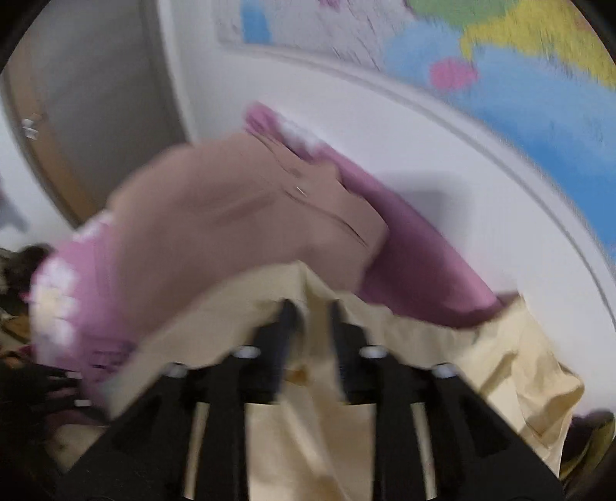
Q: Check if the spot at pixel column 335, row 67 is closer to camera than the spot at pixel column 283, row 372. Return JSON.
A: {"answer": false}
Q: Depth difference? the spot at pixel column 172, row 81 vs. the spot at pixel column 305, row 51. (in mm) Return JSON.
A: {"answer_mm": 613}
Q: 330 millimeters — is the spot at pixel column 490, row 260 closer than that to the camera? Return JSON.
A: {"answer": true}
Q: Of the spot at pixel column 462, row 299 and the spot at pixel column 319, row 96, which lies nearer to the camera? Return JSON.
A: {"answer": "spot at pixel column 462, row 299"}
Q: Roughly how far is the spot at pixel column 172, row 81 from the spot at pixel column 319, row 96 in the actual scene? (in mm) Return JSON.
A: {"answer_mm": 1122}
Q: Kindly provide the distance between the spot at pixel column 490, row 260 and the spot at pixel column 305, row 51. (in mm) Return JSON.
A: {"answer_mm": 307}
